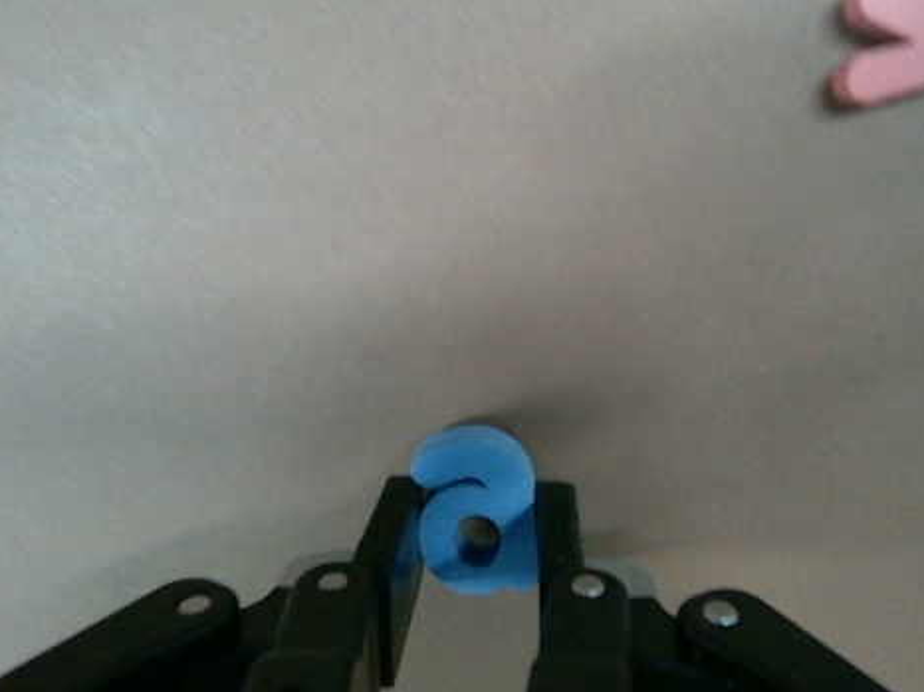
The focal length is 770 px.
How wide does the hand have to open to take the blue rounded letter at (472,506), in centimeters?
2.2 cm
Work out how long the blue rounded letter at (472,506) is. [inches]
1.3 in
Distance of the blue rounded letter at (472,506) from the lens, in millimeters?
149 mm
